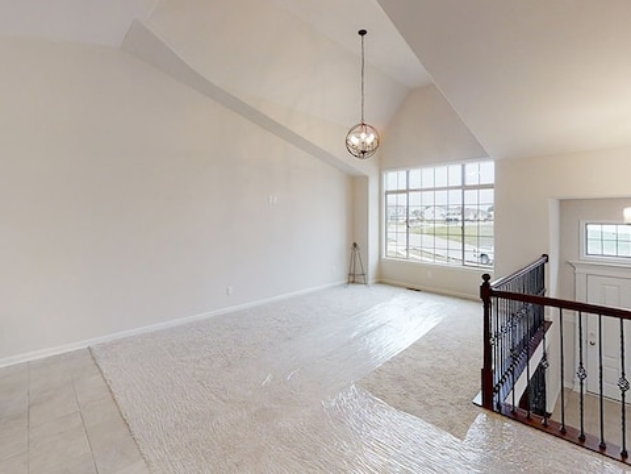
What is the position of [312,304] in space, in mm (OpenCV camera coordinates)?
(-49, 1139, 5994)

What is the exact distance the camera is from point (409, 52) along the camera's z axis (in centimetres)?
551

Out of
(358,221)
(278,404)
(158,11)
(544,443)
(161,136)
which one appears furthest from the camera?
(358,221)

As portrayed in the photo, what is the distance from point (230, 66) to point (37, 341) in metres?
4.01

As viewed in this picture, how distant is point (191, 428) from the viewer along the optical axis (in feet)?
8.90

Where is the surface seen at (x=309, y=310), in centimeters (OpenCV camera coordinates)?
(-9, 117, 570)

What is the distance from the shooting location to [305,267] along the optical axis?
6.79 metres

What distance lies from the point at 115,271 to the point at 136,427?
237cm

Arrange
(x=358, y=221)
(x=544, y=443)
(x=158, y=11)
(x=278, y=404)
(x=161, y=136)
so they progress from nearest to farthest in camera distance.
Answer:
(x=544, y=443)
(x=278, y=404)
(x=158, y=11)
(x=161, y=136)
(x=358, y=221)

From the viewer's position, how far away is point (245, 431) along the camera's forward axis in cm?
267

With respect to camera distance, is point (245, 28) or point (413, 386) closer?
point (413, 386)

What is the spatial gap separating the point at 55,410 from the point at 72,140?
9.39 ft

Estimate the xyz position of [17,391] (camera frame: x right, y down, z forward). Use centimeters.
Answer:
(-272, 141, 332)

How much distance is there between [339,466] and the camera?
2282 millimetres

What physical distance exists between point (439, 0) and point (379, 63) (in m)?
3.20

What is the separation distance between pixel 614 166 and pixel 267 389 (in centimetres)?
497

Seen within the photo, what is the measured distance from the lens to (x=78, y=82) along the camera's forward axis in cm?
417

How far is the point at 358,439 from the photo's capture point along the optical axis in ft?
8.37

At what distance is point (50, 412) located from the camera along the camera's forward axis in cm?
297

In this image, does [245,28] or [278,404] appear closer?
[278,404]

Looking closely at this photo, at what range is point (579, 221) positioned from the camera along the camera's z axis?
529 cm

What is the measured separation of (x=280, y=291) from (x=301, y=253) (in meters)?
0.83

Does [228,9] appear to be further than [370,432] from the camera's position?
Yes
